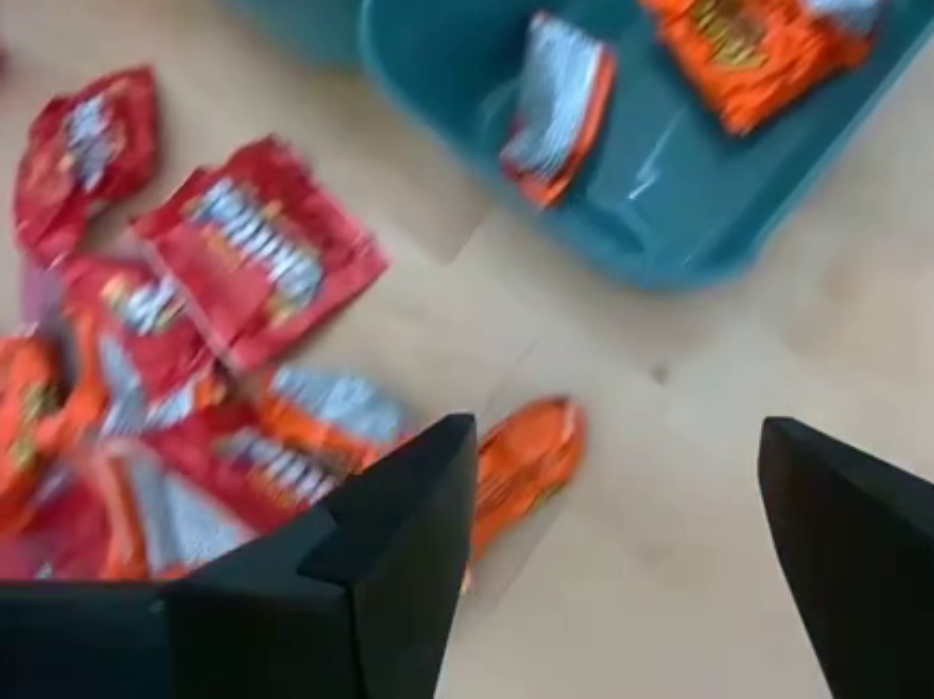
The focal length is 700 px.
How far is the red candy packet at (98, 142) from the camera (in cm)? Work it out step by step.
Physical size ≈ 7.6 cm
Edge pixels: (15, 217), (155, 92)
Apparent size = √((155 − 15)² + (217 − 92)²) = 188 px
Distance = focal length × physical size / apparent size = 700 × 7.6 / 188 = 28.3 cm
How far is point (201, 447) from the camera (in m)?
0.223
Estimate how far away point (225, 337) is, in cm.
26.0
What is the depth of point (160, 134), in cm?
29.9
